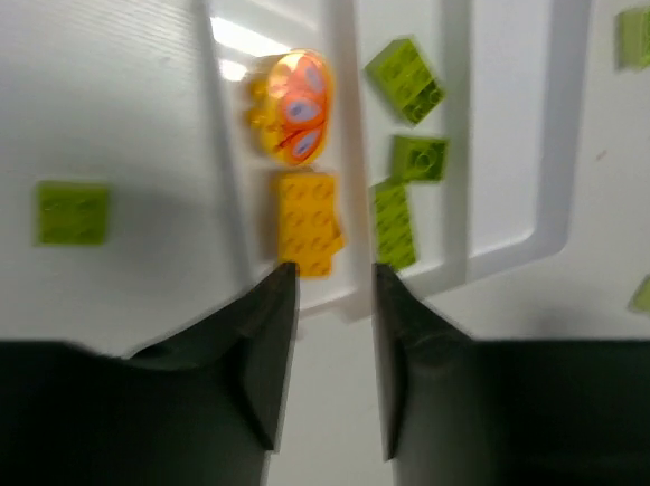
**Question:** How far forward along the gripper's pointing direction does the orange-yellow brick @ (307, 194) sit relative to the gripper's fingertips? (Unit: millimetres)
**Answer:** 86 mm

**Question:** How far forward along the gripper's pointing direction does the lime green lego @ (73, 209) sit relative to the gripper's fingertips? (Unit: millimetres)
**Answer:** 64 mm

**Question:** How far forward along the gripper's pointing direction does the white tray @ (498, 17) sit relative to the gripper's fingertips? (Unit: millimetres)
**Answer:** 232 mm

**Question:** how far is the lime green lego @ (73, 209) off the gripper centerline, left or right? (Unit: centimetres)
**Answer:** left: 13.7 cm

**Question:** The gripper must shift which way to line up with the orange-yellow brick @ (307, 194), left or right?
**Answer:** left

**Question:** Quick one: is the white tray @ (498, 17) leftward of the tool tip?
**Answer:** no

